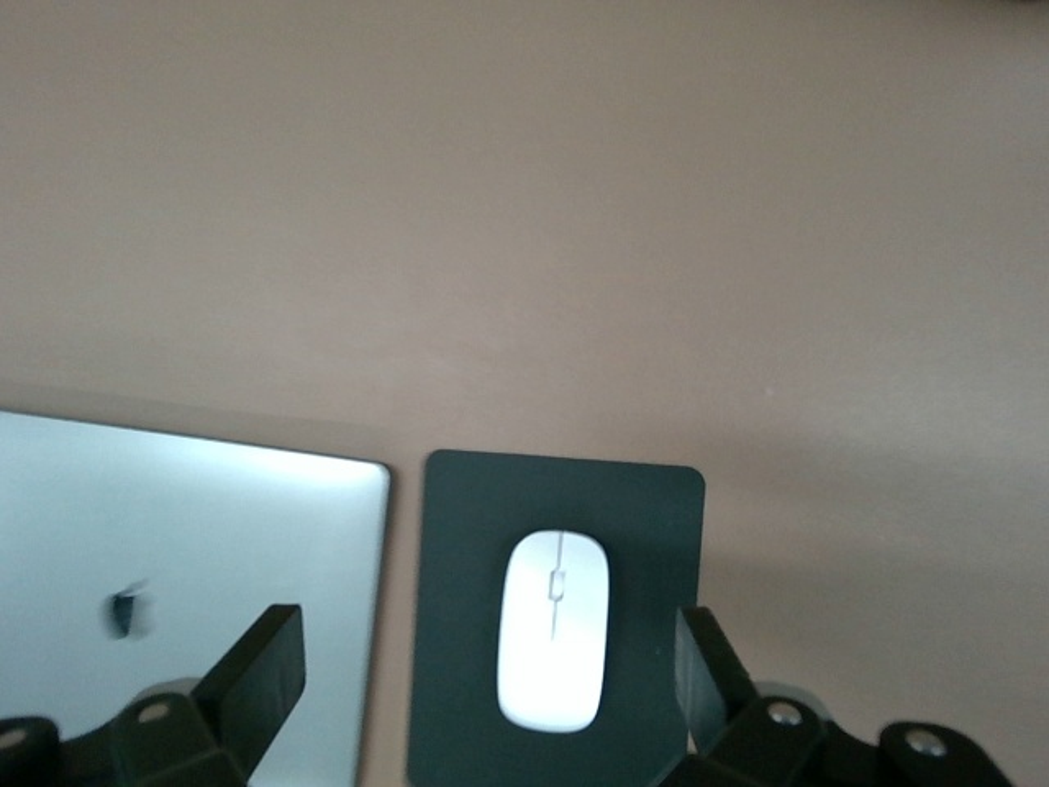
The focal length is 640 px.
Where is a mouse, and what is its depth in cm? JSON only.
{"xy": [554, 586], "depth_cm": 35.9}
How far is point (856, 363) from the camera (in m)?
0.355
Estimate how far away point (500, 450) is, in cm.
37.2
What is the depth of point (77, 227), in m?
0.395
